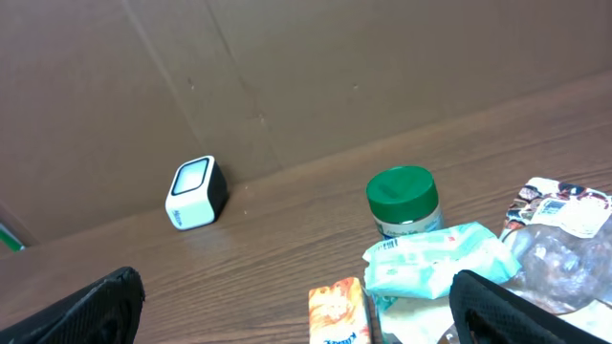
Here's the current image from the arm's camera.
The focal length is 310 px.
### Sideways adjustment for the jar? Answer in millimeters.
Approximately 90 mm right.

### Sideways adjustment for the pale green plastic packet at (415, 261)? Answer in millimeters.
Approximately 93 mm right.

### Measured only along the gripper's pointing direction, how far away from the fingertips is the jar? Answer in millimeters.
Approx. 188 mm.

### How far does the hand need to go straight ahead to be even with the pale green plastic packet? Answer in millimeters.
Looks like 133 mm.

